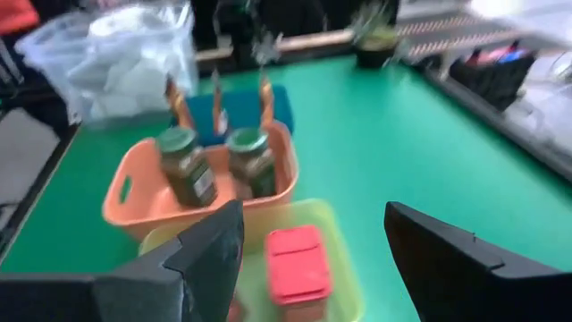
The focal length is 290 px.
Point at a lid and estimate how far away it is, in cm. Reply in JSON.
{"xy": [175, 139], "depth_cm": 33.1}
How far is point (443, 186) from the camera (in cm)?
39.7
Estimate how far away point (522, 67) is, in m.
2.05
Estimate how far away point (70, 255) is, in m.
0.35
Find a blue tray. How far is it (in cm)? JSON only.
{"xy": [241, 102], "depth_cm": 50.4}
